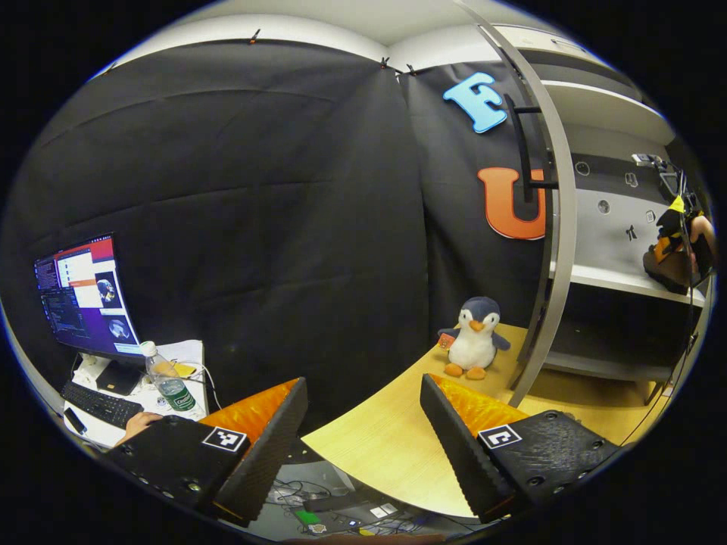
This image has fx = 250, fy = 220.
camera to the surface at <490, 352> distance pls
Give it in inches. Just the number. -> 21.0
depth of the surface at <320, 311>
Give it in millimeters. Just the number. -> 735
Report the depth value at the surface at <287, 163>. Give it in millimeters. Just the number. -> 581
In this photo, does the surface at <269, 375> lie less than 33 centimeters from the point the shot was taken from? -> No.
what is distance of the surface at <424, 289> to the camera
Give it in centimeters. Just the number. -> 102.5
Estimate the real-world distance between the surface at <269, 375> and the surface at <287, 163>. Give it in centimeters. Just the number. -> 71.3
